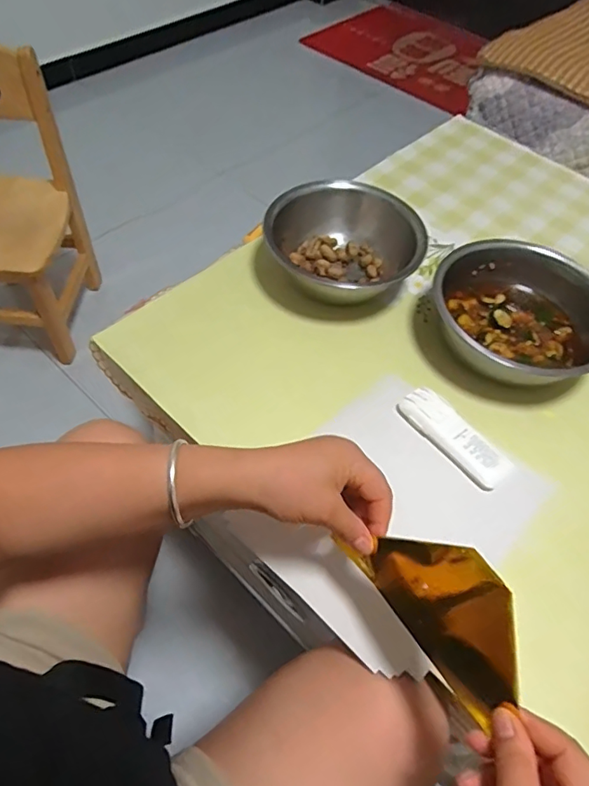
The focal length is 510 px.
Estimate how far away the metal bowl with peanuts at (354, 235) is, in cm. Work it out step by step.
Edges: (263, 242), (428, 242)
Actual size ≈ 20.4 cm
Apparent size = 428 − 263 = 165 px
Distance = focal length × actual size / apparent size = 510 × 20.4 / 165 = 63.1 cm
